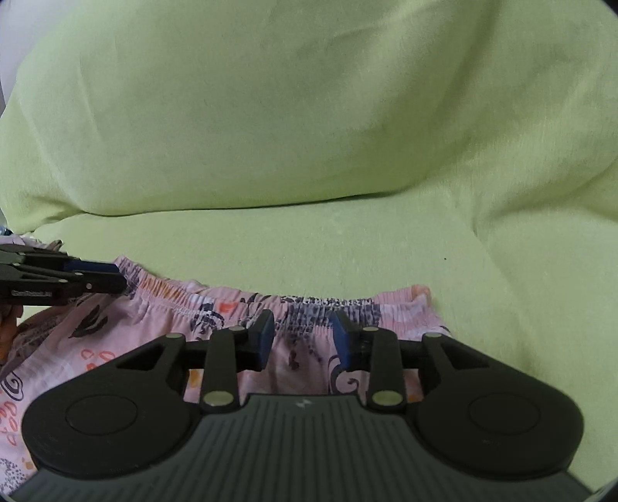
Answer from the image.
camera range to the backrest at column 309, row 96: 24.2cm.
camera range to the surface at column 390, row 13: 16.8cm.
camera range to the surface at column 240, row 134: 28.7cm.
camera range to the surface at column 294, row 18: 18.7cm.
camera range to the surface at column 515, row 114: 18.4cm.
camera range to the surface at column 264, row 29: 20.0cm.
